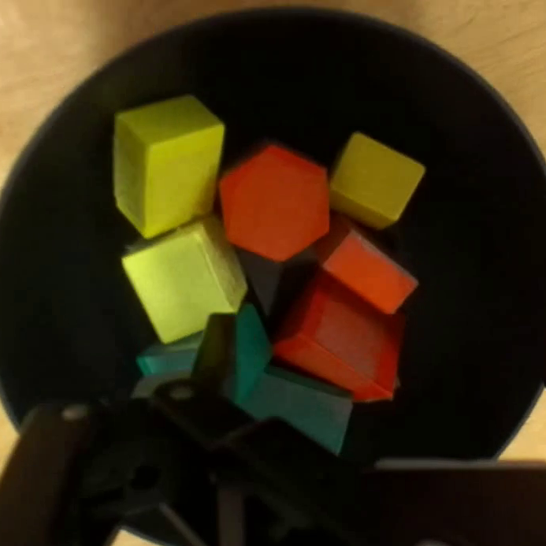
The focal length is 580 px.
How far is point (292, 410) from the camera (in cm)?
20.4
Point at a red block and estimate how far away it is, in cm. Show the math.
Location: (276, 191)
Edges: (274, 144), (274, 260)
Size in pixels = 260 - 144 = 116 px
Physical size ≈ 3.9 cm
Depth = focal length · physical size / size in pixels = 580 · 3.9 / 116 = 19.5 cm
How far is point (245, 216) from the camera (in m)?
0.19
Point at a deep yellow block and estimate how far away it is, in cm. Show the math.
Location: (170, 132)
Edges: (169, 100), (169, 229)
Size in pixels = 229 - 100 = 129 px
Physical size ≈ 4.0 cm
Depth = focal length · physical size / size in pixels = 580 · 4.0 / 129 = 18.0 cm
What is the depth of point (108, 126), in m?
0.17
